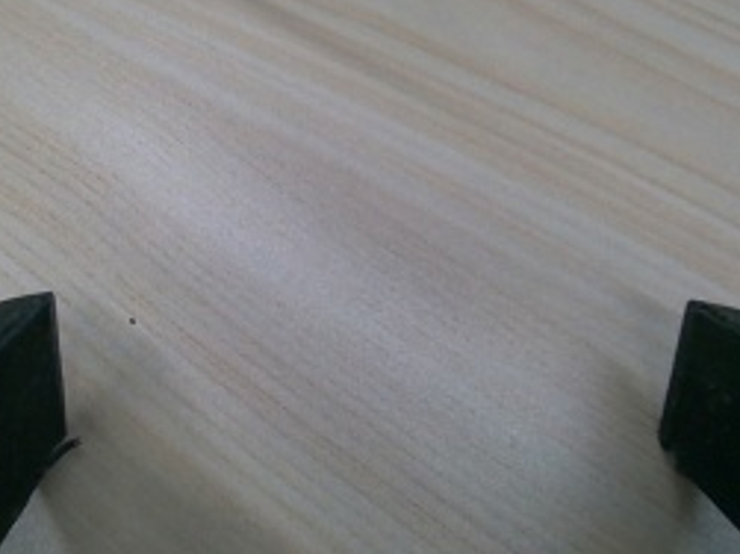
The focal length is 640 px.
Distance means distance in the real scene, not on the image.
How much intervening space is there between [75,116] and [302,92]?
45 mm

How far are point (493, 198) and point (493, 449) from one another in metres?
0.045

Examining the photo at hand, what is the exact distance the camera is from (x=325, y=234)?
0.112 metres

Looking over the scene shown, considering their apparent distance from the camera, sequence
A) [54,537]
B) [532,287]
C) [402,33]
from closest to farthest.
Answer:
[54,537] → [532,287] → [402,33]

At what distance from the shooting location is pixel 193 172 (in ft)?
0.378

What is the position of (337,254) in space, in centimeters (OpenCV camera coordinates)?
(-0.6, -0.4, 11.1)

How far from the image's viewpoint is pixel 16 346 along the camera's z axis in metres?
0.068

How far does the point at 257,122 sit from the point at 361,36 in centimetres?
3.1

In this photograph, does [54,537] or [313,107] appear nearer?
[54,537]

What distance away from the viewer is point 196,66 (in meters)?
0.126

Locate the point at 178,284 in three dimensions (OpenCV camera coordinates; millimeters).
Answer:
(-32, 1, 105)

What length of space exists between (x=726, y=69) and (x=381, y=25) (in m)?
0.070

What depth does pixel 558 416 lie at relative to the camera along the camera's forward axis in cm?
10.2

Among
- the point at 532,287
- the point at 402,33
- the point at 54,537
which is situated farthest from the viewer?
the point at 402,33

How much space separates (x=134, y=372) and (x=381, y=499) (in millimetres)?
43

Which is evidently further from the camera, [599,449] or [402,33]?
[402,33]

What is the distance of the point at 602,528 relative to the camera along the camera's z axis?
0.096m

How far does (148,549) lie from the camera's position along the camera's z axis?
0.287 feet

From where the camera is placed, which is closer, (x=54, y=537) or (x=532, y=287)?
(x=54, y=537)

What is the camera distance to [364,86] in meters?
0.127

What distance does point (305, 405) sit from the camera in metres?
0.099

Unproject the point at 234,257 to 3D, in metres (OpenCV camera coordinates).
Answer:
(-0.023, -0.003, 0.108)

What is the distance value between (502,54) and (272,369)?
0.266 ft
